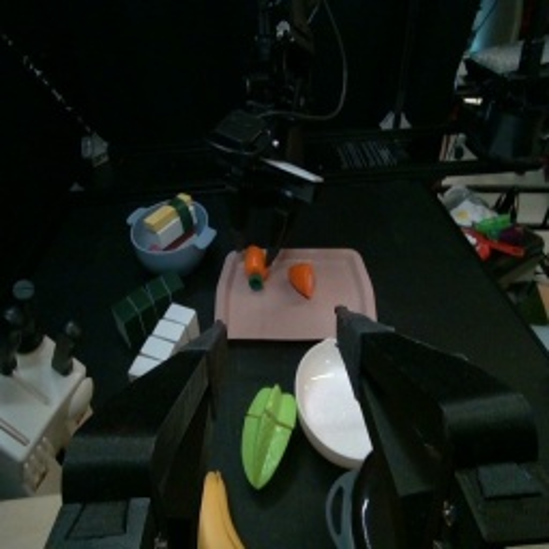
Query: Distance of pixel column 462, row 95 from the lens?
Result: 81.2 cm
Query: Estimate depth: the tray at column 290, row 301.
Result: 47.6 cm
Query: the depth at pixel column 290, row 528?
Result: 30.0 cm
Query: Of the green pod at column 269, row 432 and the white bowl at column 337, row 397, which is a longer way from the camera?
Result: the white bowl
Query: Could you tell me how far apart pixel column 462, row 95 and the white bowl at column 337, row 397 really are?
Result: 73.0 cm
